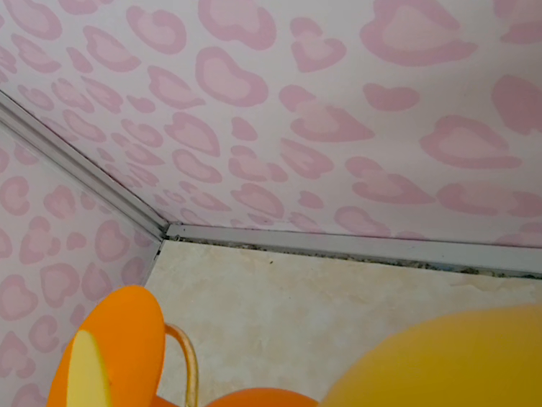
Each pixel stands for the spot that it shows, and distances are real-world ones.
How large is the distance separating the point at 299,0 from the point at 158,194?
0.474m

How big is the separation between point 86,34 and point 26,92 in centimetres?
22.5

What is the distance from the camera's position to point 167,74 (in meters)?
0.479

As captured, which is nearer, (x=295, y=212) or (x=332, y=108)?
(x=332, y=108)

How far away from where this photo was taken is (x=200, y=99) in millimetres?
499

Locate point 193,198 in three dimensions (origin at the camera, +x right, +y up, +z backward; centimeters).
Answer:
(-11.8, 0.7, -72.9)

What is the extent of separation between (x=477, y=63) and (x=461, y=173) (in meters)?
0.117

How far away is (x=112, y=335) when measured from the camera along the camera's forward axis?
0.613 feet

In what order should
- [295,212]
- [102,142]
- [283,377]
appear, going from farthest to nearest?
[102,142] → [295,212] → [283,377]

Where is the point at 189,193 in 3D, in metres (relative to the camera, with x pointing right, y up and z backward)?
(-0.121, 0.014, -0.713)

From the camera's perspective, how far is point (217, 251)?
725 millimetres

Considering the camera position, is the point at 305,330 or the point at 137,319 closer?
the point at 137,319

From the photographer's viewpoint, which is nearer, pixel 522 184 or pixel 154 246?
pixel 522 184

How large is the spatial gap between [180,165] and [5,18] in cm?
27.4

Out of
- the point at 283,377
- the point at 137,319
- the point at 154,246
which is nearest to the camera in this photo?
the point at 137,319

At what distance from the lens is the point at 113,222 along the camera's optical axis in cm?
82.9

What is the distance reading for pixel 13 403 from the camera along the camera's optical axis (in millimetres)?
695

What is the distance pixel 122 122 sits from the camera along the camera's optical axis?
0.601 metres

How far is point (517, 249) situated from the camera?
50.7 centimetres

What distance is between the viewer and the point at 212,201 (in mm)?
707

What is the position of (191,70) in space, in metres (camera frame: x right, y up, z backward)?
(-0.076, 0.117, -0.461)

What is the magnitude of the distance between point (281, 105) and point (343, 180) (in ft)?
0.368

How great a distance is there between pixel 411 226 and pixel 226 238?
0.914 feet
